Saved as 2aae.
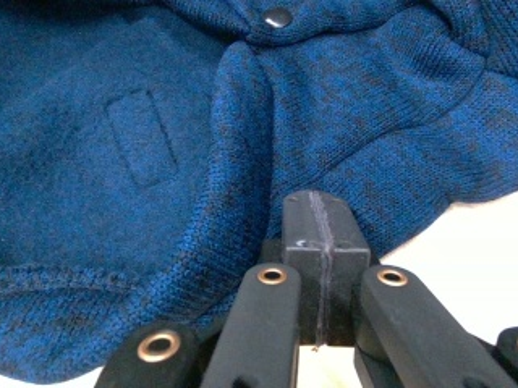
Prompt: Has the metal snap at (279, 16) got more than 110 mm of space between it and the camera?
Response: Yes.

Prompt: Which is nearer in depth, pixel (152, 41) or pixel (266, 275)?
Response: Pixel (266, 275).

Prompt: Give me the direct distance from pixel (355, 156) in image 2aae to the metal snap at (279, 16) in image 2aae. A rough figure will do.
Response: 73 mm.

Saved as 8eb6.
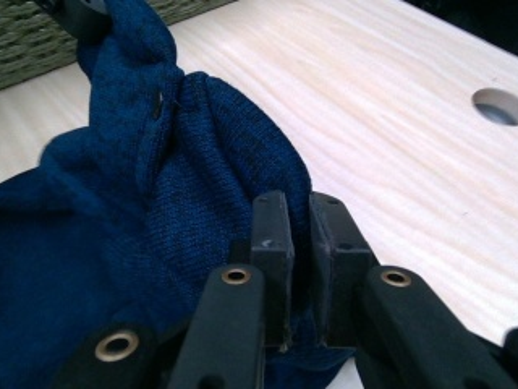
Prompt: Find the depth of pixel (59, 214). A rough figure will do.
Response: 232 mm.

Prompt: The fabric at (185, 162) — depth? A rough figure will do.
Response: 109 mm.

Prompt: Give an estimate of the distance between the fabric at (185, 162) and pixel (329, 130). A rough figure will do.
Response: 199 mm.

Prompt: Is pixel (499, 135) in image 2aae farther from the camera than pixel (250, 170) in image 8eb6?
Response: Yes.

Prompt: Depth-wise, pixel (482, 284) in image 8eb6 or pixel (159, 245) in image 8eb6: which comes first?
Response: Pixel (159, 245) in image 8eb6.

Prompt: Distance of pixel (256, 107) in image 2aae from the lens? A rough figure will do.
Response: 110 mm.

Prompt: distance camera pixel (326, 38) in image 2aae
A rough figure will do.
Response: 146 mm.

